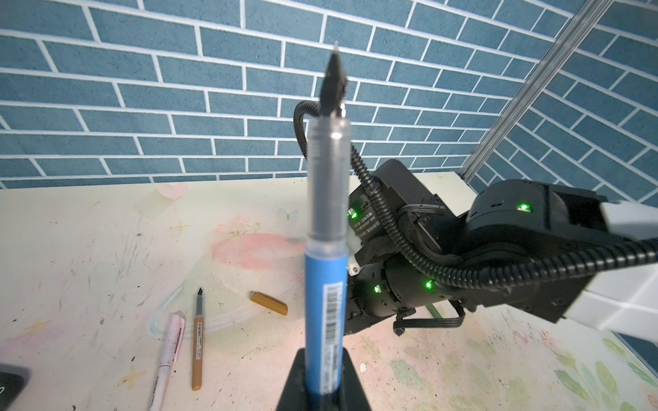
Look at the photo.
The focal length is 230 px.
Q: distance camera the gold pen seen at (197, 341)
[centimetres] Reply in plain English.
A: The camera is 30.0 centimetres from the gold pen seen at (197, 341).
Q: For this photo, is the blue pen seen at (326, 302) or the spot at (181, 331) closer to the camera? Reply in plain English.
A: The blue pen seen at (326, 302), by the look of it.
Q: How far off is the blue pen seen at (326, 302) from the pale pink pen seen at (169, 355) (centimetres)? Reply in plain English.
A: roughly 32.0 centimetres
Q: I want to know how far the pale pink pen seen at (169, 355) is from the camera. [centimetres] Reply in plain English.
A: About 28.4 centimetres.
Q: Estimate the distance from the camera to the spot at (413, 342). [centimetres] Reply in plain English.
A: Depth: 36.5 centimetres.
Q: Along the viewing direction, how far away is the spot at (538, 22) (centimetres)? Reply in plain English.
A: The spot at (538, 22) sits about 48.2 centimetres away.
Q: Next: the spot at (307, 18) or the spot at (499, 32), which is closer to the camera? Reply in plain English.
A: The spot at (307, 18) is closer.
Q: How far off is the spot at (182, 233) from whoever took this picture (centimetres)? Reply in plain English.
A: Around 40.2 centimetres.
